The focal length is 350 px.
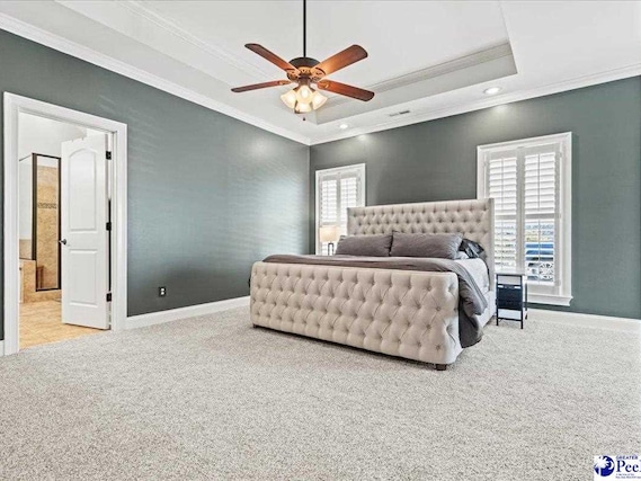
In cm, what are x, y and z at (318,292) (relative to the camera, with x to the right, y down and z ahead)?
(-2, 49, 331)

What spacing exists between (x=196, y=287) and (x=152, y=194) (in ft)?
4.29

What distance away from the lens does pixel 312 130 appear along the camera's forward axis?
5972 millimetres

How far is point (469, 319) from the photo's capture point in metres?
2.76

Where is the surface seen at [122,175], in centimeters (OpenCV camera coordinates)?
(-217, -71, 379)

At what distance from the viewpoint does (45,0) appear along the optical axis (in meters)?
2.68

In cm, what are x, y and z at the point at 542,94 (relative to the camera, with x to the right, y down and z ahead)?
(268, -177, 438)

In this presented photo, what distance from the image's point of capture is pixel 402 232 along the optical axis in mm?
5256

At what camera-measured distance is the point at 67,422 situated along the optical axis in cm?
180

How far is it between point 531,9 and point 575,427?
3030 mm

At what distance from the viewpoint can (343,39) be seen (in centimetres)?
380

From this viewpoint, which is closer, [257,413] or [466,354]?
[257,413]

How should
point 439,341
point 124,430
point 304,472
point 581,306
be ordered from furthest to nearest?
point 581,306 → point 439,341 → point 124,430 → point 304,472

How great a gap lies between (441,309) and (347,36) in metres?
2.93

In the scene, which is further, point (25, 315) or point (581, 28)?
point (25, 315)

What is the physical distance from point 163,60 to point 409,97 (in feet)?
10.00

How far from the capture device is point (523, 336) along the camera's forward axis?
3.63 metres

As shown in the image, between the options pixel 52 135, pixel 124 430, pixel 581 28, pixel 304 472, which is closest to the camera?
pixel 304 472

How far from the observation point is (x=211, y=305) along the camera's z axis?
4.76 metres

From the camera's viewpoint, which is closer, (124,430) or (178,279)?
(124,430)

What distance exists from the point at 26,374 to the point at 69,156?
2.84 m

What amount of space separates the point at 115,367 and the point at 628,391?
3.49 m

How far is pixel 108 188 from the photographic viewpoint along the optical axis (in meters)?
3.81
